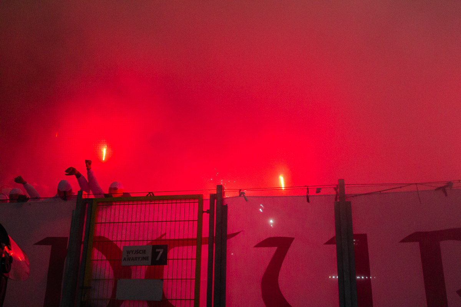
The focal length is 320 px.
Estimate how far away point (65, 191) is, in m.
3.78
